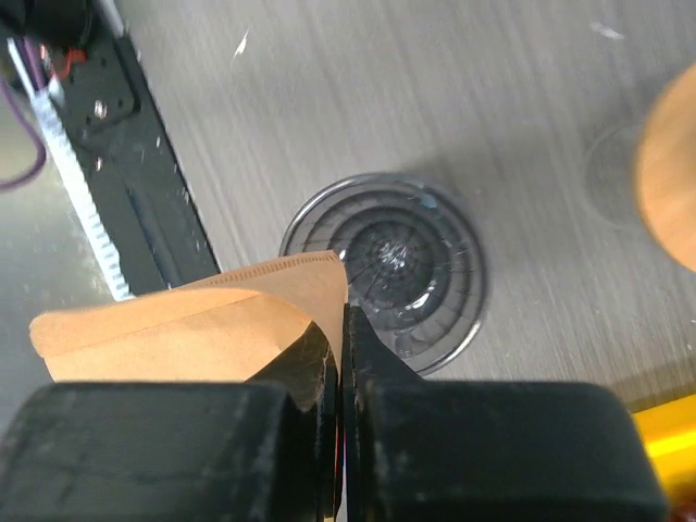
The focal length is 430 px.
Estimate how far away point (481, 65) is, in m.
0.335
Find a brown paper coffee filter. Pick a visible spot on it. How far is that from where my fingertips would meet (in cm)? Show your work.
Where the fingertips would meet: pixel (341, 312), depth ~ 14.9 cm
Brown paper coffee filter: pixel (215, 328), depth ~ 15.1 cm
Ahead = object depth - fingertip depth = 15.1 - 14.9 = 0.2 cm
Right of the fingertips ~ -4.5 cm
Down from the fingertips ~ 0.6 cm
Total distance = sqrt(ahead**2 + right**2 + down**2) = sqrt(0.2**2 + (-4.5)**2 + 0.6**2) = 4.5 cm
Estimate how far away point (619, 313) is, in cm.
34.8
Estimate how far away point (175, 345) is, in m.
0.150
